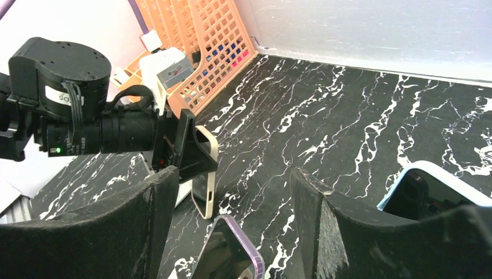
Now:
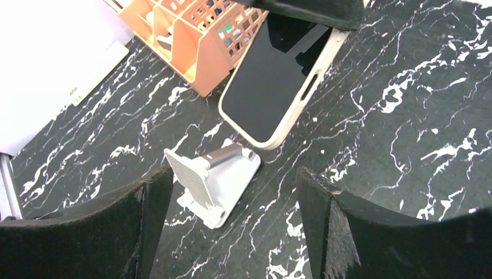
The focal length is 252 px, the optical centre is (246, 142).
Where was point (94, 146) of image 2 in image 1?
[96, 179]
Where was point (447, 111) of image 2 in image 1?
[314, 127]
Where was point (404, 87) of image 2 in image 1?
[293, 116]
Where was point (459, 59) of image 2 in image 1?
[323, 97]
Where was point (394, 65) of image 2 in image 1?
[288, 104]
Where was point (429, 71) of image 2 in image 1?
[307, 105]
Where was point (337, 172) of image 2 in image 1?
[251, 171]
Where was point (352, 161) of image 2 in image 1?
[260, 164]
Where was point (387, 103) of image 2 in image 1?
[283, 127]
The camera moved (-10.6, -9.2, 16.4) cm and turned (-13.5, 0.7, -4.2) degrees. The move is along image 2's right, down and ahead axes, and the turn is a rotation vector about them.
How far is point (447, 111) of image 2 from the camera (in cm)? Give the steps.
In image 1: (314, 127)
Lens distortion: small
With the camera's turn undone = (314, 127) rotated by (13.5, -0.7, 4.2) degrees = (317, 71)
Disparity in x = 317 − 447 = -130 px
Pixels from centre = 317 − 246 = 71 px
Depth = (focal length × move right − pixels from centre × move ahead) ÷ disparity = (252 × (-10.6) − 71 × 16.4) ÷ (-130) = (-2671.2 − 1164.4) ÷ (-130) = -3835.6 ÷ (-130) = 29.5 cm
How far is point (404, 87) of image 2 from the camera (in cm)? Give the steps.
In image 1: (293, 116)
Lens distortion: small
With the camera's turn undone = (293, 116) rotated by (13.5, -0.7, 4.2) degrees = (296, 57)
Disparity in x = 296 − 404 = -108 px
Pixels from centre = 296 − 246 = 50 px
Depth = (focal length × move right − pixels from centre × move ahead) ÷ disparity = (252 × (-10.6) − 50 × 16.4) ÷ (-108) = (-2671.2 − 820) ÷ (-108) = -3491.2 ÷ (-108) = 32.3 cm
